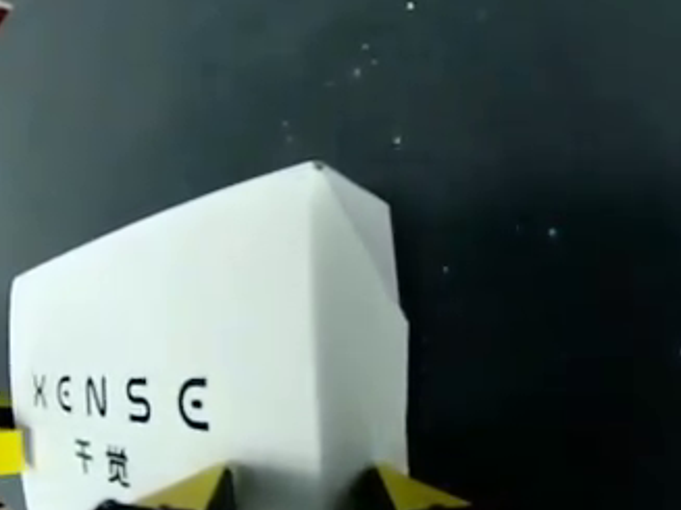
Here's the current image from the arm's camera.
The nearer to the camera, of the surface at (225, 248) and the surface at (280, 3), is the surface at (225, 248).
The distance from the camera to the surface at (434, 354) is 12.7 cm.
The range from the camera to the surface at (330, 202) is 11.3 cm.
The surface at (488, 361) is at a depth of 11.9 cm.
